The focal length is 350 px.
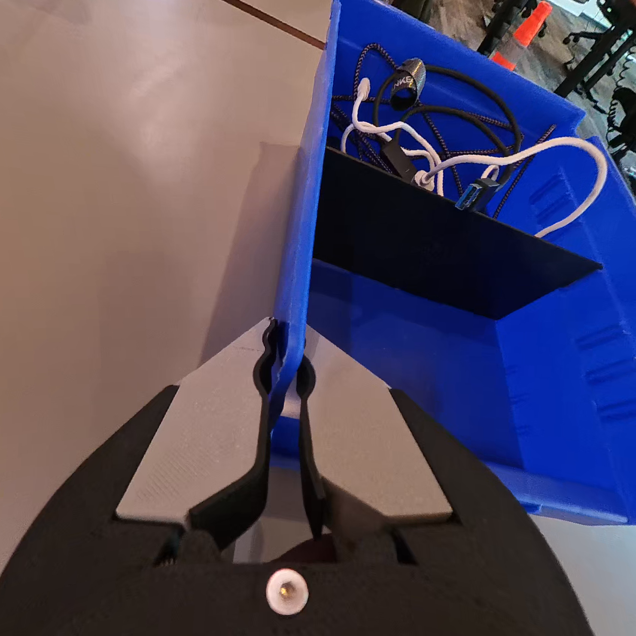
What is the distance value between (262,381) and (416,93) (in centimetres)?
26.0

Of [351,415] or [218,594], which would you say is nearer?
[218,594]

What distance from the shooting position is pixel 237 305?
0.706 feet

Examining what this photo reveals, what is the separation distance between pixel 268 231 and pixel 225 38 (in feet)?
0.813

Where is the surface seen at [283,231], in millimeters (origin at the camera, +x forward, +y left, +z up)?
(264, 28, 63)

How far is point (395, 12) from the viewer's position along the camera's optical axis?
0.261 metres

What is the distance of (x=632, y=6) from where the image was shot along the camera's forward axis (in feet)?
6.981

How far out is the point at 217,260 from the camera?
0.227m

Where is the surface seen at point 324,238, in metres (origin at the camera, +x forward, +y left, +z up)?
(0.238, -0.002, 0.051)

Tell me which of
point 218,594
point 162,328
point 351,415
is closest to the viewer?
point 218,594

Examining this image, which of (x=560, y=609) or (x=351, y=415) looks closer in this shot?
(x=560, y=609)

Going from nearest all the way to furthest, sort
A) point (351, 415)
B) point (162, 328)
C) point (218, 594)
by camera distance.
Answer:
point (218, 594)
point (351, 415)
point (162, 328)

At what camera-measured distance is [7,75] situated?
0.773 feet

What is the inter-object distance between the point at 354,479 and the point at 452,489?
2.0cm

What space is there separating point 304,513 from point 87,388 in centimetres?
12.5

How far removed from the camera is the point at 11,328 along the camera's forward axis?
15.6 cm

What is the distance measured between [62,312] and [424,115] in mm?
287

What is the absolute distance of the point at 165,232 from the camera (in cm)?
22.1

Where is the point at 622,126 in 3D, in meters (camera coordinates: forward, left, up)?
(2.381, -1.771, 1.114)

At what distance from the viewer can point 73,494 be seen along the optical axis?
5.9 centimetres

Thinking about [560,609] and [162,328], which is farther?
[162,328]

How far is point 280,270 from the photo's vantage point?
0.240 m

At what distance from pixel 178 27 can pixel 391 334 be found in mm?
354
